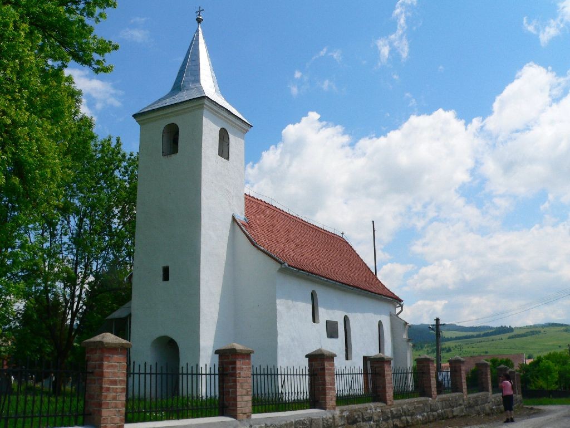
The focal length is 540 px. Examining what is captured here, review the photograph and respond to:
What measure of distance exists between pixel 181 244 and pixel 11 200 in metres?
5.04

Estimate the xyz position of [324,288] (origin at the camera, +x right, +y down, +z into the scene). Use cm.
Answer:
(146, 277, 1997)

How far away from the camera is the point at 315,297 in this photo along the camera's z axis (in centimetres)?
1931

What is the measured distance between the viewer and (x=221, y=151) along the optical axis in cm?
1838

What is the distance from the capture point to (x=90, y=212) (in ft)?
78.3

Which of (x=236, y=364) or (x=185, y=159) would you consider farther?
(x=185, y=159)

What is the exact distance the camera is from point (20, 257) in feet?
51.0

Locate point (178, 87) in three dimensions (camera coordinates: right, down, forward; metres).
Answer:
(-3.75, -4.46, 18.92)

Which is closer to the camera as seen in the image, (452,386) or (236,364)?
(236,364)

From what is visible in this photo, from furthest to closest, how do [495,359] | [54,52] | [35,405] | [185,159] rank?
[495,359] → [185,159] → [54,52] → [35,405]

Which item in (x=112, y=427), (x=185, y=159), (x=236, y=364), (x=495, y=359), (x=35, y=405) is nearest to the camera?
(x=112, y=427)

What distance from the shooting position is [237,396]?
9.69 metres

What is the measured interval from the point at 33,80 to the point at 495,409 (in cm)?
1897

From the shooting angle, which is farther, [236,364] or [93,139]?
[93,139]

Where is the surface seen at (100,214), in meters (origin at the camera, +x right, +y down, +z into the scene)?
(-8.34, 0.01, 24.17)

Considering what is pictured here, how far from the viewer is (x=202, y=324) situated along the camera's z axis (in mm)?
15797

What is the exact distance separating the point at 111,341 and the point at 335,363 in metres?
13.2

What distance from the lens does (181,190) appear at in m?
17.1

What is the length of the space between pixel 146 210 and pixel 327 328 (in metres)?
7.69

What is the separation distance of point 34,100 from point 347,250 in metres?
17.5

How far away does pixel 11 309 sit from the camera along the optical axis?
17672 mm

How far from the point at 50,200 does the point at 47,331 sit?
1113 centimetres

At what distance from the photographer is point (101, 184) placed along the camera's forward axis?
24422 mm
